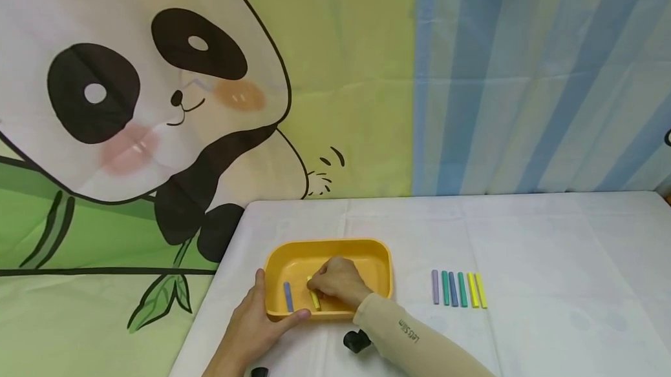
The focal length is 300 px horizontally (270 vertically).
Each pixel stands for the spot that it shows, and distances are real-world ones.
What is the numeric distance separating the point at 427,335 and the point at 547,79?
476 millimetres

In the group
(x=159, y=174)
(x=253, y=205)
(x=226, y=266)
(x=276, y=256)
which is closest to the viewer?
(x=159, y=174)

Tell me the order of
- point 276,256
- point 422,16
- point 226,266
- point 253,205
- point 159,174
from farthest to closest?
point 253,205 → point 226,266 → point 276,256 → point 159,174 → point 422,16

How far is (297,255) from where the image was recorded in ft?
2.08

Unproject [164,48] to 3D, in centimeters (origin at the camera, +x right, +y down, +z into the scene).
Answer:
(-26.8, -24.5, 51.1)

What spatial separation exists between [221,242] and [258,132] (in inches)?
11.48

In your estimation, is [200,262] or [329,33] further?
[200,262]

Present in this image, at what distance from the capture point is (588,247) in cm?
56.4

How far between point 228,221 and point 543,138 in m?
0.72

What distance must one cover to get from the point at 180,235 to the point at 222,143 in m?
0.21

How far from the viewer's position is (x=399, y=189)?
2.431 feet

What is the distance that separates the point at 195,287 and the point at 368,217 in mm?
400

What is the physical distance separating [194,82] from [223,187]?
10.57 inches

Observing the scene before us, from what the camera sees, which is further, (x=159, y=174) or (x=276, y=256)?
(x=276, y=256)

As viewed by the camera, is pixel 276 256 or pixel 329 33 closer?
pixel 329 33

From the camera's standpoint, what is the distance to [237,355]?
45.7 centimetres

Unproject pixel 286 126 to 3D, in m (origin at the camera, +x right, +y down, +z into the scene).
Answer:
(-0.095, -0.136, 0.616)

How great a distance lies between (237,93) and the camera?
590 mm

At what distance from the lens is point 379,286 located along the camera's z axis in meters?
0.59

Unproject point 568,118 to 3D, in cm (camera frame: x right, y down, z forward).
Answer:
(44.0, -14.6, 53.0)

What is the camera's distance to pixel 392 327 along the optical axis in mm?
407

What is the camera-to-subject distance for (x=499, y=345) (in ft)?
1.55

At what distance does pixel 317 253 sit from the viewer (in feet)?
2.07
